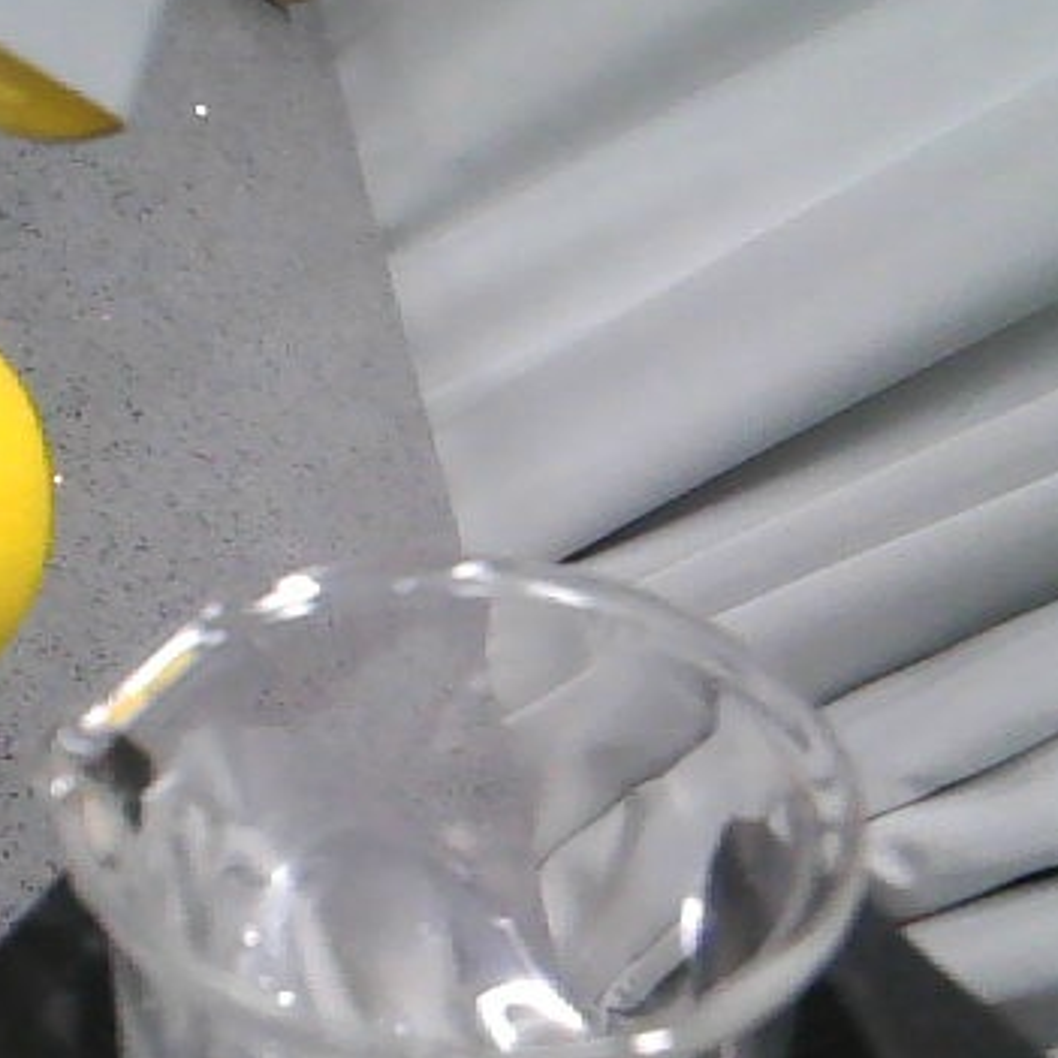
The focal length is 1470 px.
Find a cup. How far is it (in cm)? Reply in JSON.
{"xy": [468, 860], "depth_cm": 12.3}
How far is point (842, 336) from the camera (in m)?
0.601
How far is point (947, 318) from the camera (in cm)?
59.0
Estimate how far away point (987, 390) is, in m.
0.596
